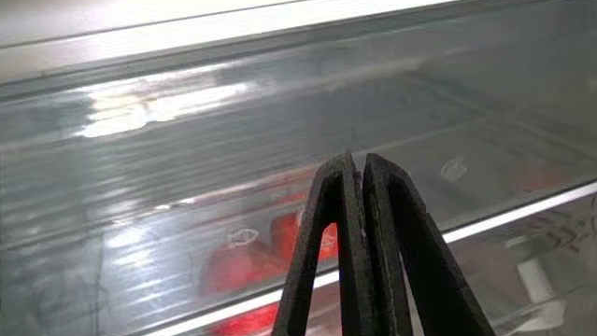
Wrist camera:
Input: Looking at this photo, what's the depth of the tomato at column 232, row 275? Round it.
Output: Around 31 centimeters.
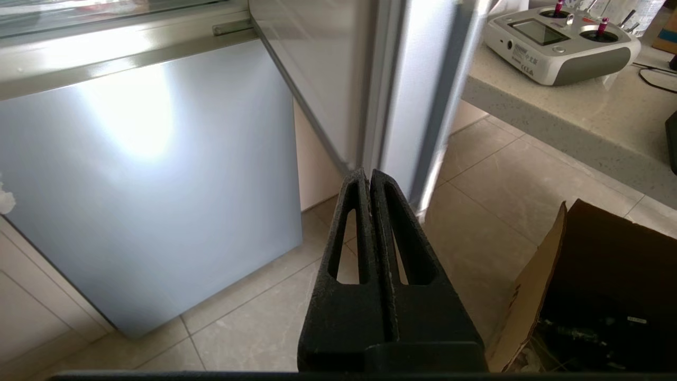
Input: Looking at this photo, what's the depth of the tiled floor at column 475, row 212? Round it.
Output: Around 150 centimeters.
